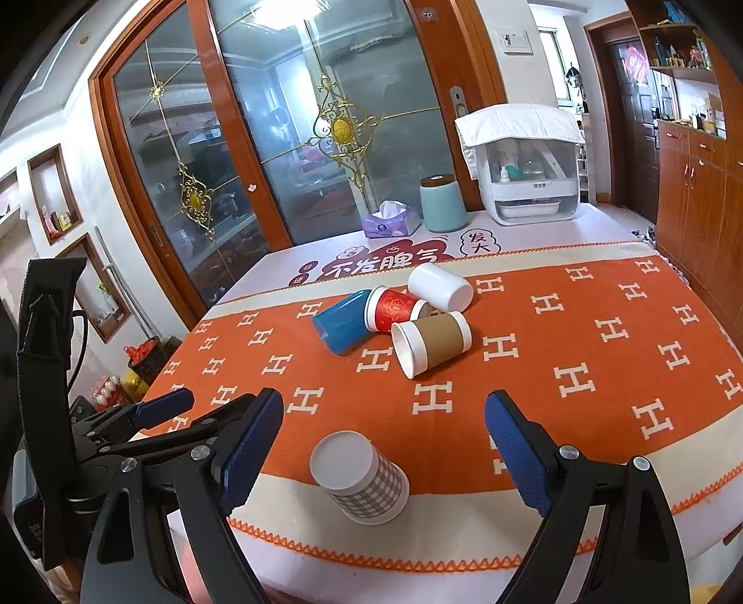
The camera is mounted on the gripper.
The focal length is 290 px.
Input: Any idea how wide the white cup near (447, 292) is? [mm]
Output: 57 millimeters
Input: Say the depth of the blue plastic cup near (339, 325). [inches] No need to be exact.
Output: 16 inches
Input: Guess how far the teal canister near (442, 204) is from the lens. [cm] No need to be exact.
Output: 66 centimeters
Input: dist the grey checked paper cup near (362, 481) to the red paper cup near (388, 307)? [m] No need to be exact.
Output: 0.25 meters
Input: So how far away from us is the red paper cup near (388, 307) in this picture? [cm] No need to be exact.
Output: 40 centimeters
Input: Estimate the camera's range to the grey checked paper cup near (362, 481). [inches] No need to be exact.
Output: 7 inches
